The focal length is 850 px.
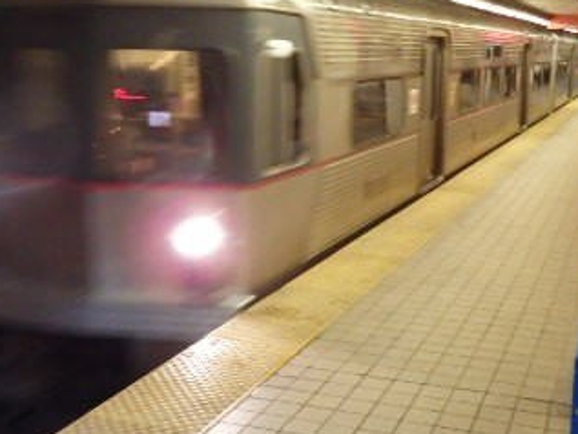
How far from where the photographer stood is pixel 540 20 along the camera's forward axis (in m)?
17.9

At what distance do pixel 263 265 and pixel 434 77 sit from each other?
4.88 meters

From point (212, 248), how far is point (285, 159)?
880 mm

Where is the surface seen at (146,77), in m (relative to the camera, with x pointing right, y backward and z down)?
(-0.83, -4.94, -0.82)

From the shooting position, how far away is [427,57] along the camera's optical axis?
9135mm

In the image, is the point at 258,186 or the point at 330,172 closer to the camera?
the point at 258,186

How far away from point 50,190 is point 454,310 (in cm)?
265

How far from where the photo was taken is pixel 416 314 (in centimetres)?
539

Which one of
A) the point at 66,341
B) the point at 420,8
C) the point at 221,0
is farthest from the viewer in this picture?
the point at 420,8

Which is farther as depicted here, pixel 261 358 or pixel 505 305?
pixel 505 305

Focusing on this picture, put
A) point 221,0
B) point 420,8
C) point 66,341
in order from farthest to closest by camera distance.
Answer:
point 420,8, point 66,341, point 221,0

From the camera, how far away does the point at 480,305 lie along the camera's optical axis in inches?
220

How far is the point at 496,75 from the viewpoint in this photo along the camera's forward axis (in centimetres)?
1329

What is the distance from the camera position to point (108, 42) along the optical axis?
4865 mm

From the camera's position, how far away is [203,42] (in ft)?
16.1

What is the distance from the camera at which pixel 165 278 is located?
516cm

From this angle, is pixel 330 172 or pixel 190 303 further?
pixel 330 172

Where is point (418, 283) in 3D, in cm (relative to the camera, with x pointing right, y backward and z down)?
(92, -606, 47)

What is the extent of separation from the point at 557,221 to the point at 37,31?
5226 millimetres

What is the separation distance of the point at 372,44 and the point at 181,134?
2.76m

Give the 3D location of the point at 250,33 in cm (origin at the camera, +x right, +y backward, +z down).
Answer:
(-23, -497, -109)

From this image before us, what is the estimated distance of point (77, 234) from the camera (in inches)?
205

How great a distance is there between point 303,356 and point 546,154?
9302 millimetres
